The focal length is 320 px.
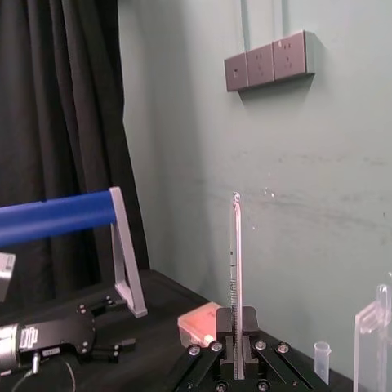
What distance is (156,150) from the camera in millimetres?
1367

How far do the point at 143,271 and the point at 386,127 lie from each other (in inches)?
28.37

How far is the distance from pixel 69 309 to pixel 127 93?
3.420ft

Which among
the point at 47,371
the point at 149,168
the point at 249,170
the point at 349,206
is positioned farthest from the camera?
the point at 149,168

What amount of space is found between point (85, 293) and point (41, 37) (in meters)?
0.810

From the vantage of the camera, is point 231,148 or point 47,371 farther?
point 231,148

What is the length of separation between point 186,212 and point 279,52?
2.325 feet

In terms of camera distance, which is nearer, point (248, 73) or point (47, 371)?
point (47, 371)

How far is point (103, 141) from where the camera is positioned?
1.021m

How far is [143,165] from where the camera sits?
148.9 centimetres

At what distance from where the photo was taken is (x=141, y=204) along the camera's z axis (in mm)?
1597

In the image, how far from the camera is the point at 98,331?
26.19 inches

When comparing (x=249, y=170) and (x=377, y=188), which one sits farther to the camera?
(x=249, y=170)

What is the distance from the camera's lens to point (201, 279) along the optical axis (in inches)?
50.15

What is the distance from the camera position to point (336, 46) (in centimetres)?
65.2

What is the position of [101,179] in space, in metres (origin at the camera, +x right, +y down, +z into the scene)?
(-0.291, -0.049, 1.018)

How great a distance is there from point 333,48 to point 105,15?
0.791 meters

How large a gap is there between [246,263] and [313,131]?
0.478m

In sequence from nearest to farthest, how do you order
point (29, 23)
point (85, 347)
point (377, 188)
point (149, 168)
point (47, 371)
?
point (85, 347) → point (47, 371) → point (377, 188) → point (29, 23) → point (149, 168)

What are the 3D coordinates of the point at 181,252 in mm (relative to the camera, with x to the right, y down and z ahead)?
(-63, 242, 1372)

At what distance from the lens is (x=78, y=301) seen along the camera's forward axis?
31.28 inches

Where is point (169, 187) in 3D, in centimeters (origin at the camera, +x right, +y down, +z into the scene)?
(-10.8, -3.5, 134.2)

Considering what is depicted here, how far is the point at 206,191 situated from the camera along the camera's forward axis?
3.693ft
